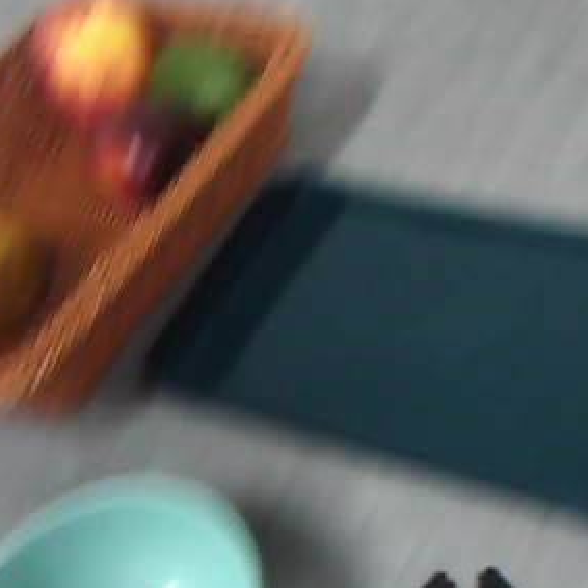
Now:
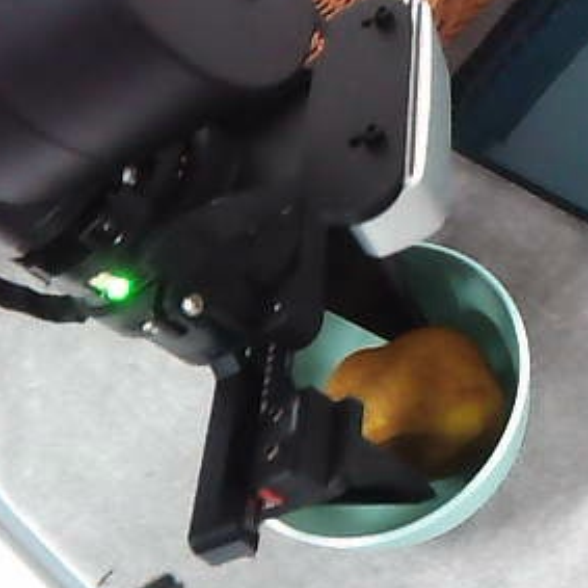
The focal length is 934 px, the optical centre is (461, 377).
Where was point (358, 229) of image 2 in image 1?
moved
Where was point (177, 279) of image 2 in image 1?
moved
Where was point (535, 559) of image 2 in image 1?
out of view
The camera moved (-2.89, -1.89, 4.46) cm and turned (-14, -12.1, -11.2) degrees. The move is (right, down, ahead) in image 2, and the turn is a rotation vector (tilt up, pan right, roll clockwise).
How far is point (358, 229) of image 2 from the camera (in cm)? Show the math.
Match in image 1: it moved, so can't triangulate
Estimated depth ~ 23.1 cm
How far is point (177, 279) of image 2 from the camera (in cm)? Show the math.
Match in image 1: it moved, so can't triangulate
Estimated depth ~ 23.5 cm
